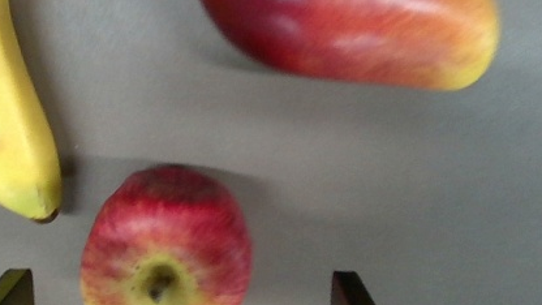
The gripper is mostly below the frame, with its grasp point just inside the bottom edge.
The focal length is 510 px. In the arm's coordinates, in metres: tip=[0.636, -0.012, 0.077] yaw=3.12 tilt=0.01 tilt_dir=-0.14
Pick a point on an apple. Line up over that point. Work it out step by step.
Apple: pixel (164, 273)
Spot straight below the gripper: (185, 276)
Offset right in the picture: about -0.008 m
Offset up in the picture: about 0.001 m
Picture right, in the arm's axes = (cos(yaw), sin(yaw)) = (cos(3.12), sin(3.12)) = (-1.000, 0.022)
Picture up, in the arm's axes = (-sin(yaw), cos(yaw)) = (-0.022, -1.000)
Move = offset right * picture right + offset up * picture up = -0.008 * (-1.000, 0.022) + 0.001 * (-0.022, -1.000) = (0.008, -0.001) m
Goal = tip + move = (0.636, -0.012) + (0.008, -0.001) = (0.644, -0.013) m
Length of the move = sqrt(0.008^2 + (-0.001)^2) = 0.008 m
Lined up before the move (within 0.02 m)? 0.008 < 0.02, so yes
